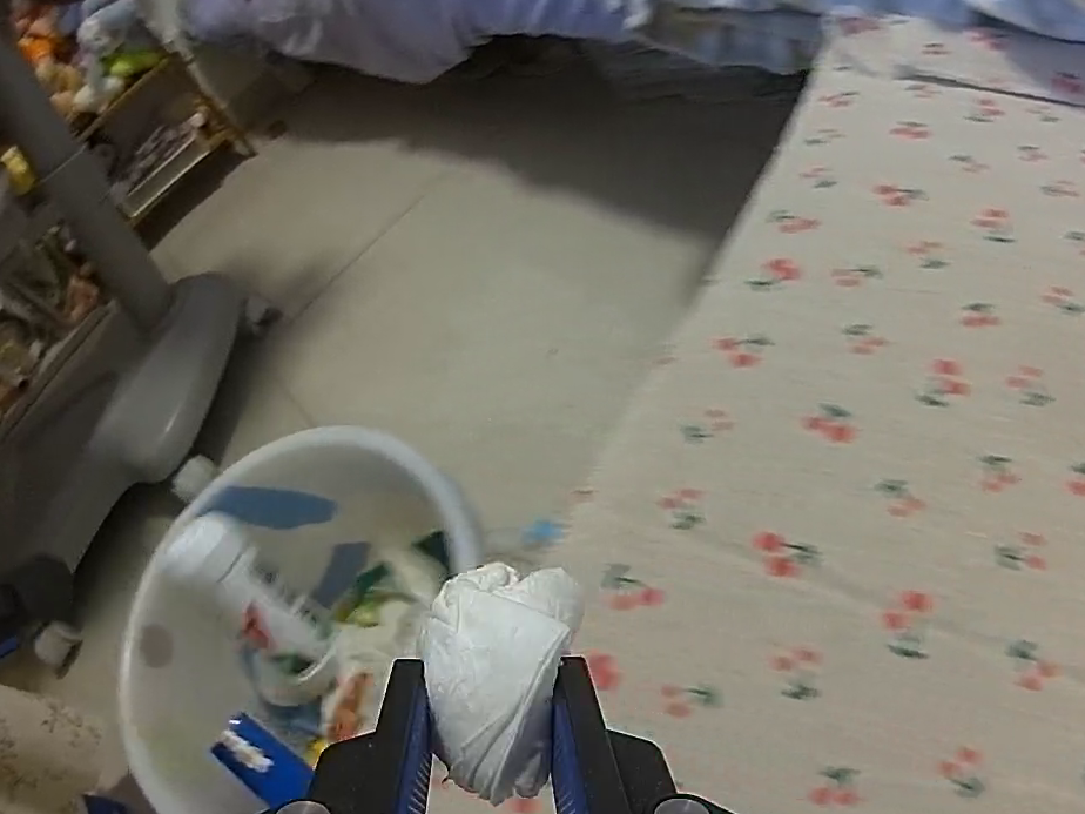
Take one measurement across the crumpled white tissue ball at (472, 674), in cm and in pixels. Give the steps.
Real size ≈ 2.1 cm
Edge pixels: (423, 665), (553, 691)
Apparent size = √((553 − 423)² + (691 − 665)²) = 133 px
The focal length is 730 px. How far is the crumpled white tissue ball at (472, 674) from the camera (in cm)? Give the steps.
Depth = focal length × real size ÷ apparent size = 730 × 2.1 ÷ 133 = 11.5 cm
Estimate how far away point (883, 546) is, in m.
0.178
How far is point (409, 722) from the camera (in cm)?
10.0
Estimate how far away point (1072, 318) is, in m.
0.175
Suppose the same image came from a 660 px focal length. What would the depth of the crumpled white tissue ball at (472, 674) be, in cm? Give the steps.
Depth = focal length × real size ÷ apparent size = 660 × 2.1 ÷ 133 = 10.4 cm
